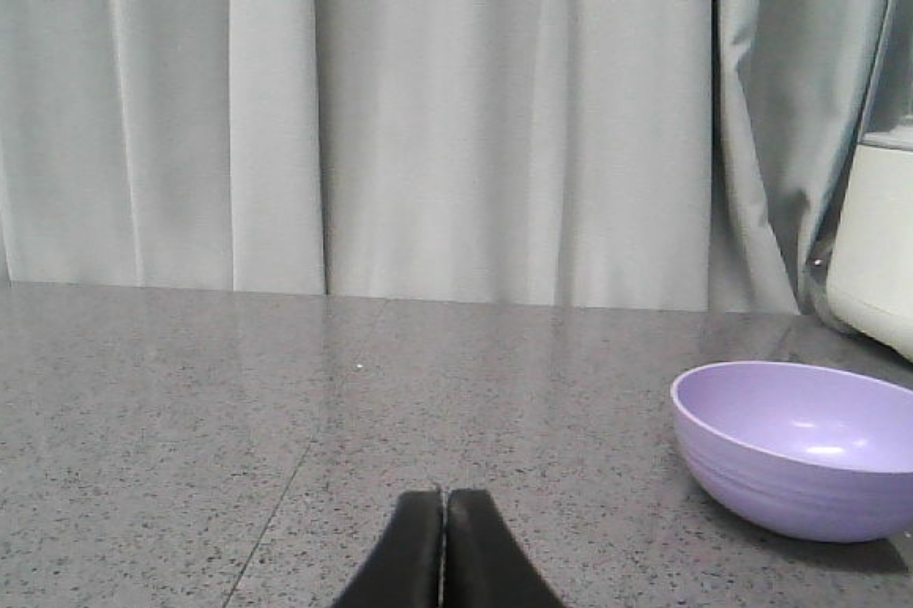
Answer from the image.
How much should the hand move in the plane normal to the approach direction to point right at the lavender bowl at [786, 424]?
The alignment correction needed for the lavender bowl at [786, 424] in the gripper frame is 19.4 cm to the right and 12.3 cm down.
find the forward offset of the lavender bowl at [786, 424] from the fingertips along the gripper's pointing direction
It's 29.3 cm.
